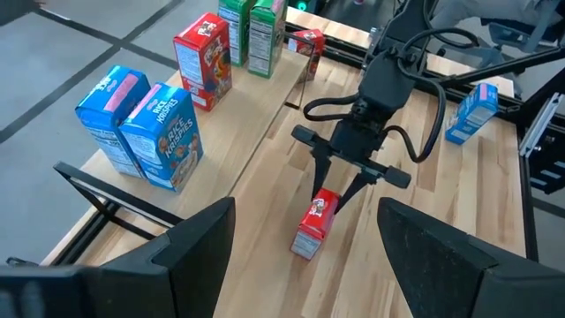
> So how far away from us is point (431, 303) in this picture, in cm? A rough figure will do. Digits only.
7
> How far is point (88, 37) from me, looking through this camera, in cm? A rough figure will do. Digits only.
198
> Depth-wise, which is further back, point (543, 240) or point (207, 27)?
point (543, 240)
